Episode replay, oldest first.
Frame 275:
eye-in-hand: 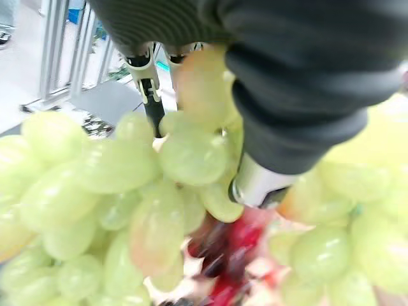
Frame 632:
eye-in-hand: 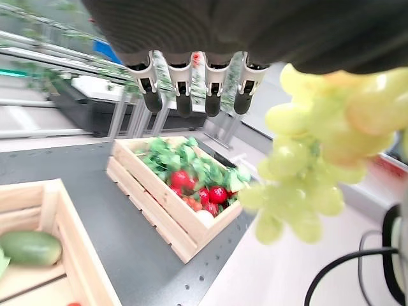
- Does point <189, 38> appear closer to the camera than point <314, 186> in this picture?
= yes
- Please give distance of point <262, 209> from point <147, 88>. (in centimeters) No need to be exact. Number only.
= 12
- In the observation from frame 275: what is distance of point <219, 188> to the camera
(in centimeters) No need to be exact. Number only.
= 10
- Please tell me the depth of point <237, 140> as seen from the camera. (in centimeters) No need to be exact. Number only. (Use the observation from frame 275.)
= 10
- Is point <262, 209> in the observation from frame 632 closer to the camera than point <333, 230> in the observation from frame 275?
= no
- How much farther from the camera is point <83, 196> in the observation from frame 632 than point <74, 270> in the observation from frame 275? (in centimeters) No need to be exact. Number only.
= 44
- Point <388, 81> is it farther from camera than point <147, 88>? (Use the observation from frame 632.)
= no
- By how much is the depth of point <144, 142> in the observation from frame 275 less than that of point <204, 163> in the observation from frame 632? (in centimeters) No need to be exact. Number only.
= 53
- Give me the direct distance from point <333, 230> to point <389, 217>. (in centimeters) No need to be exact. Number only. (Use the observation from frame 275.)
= 2
